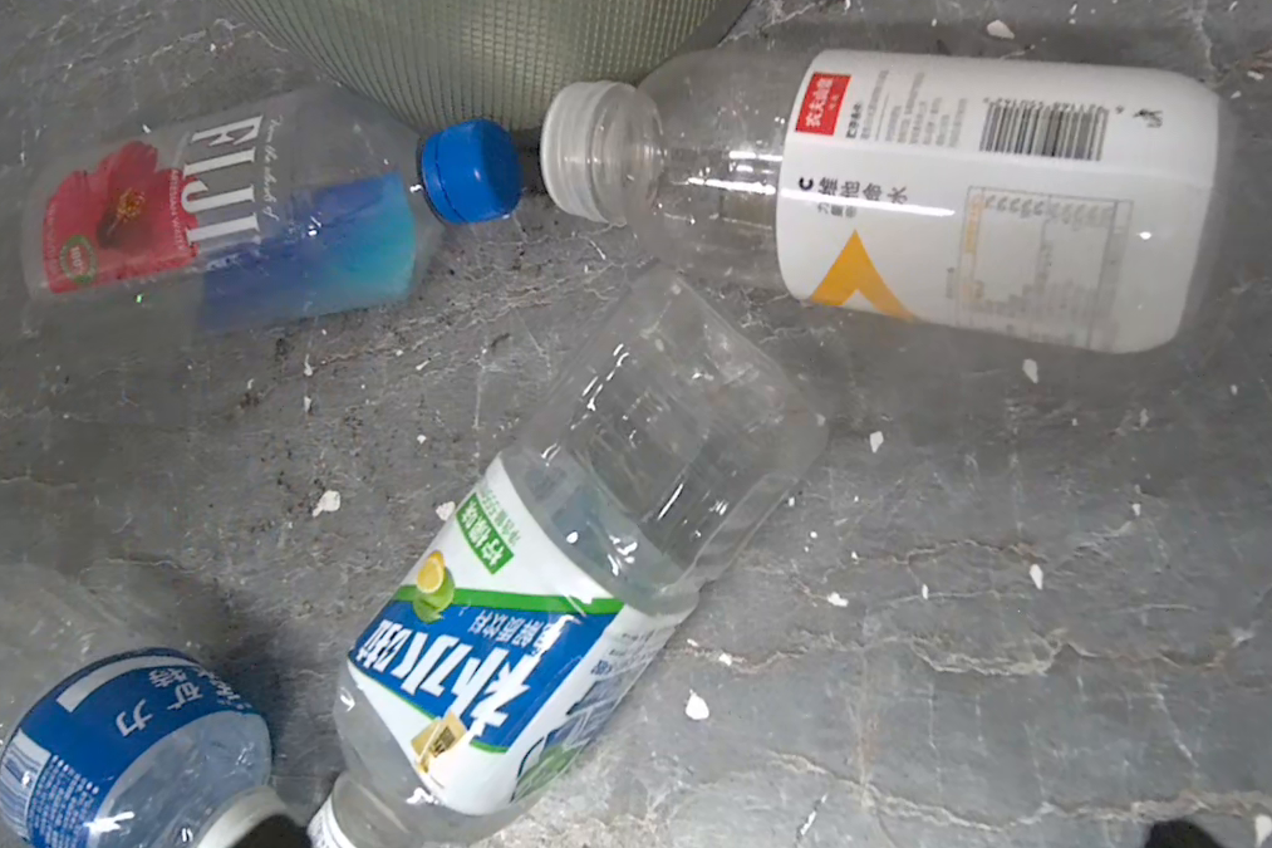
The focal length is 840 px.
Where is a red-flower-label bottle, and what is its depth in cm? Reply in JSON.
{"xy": [226, 220], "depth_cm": 26.9}
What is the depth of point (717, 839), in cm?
26.3
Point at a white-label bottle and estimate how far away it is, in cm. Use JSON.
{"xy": [1000, 194], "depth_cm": 20.0}
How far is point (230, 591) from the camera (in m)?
0.33
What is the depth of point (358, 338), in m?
0.33
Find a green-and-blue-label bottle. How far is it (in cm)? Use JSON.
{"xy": [543, 612], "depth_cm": 22.2}
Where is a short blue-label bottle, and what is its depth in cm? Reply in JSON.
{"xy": [123, 770], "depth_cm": 25.8}
